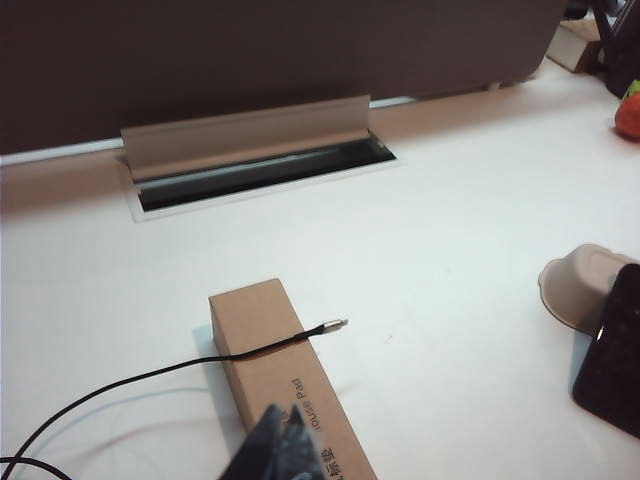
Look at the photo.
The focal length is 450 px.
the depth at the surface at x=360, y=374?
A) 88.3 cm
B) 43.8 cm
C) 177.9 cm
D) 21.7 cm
B
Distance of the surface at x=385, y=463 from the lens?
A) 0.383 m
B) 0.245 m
A
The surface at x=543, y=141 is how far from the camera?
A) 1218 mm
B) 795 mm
B
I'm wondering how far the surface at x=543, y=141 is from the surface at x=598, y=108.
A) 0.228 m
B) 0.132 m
A
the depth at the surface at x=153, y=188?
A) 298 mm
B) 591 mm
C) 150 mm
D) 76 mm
B
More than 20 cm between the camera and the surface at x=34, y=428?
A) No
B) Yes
B
